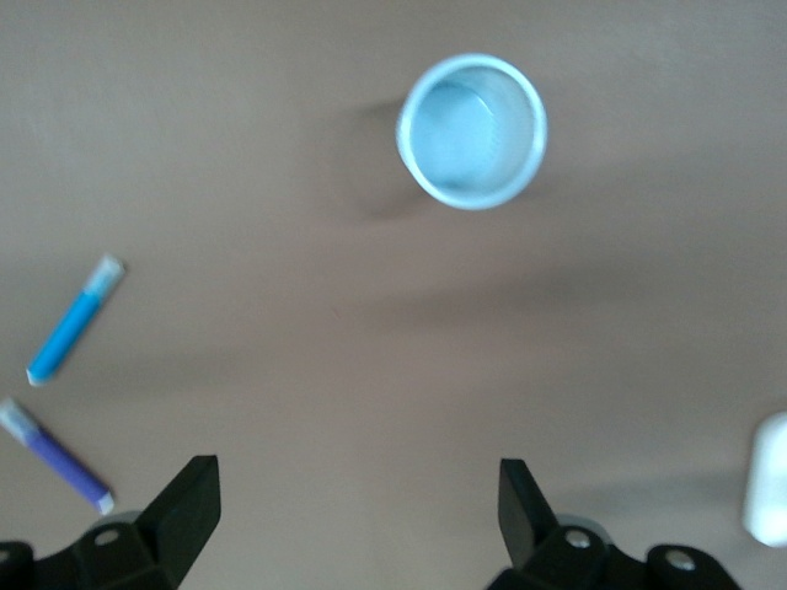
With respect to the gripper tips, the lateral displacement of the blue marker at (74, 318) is 25.8 centimeters left.
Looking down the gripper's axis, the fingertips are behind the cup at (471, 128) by 24.1 centimeters.
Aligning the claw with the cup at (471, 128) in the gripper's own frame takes 7.4 centimeters right and 16.9 centimeters up.
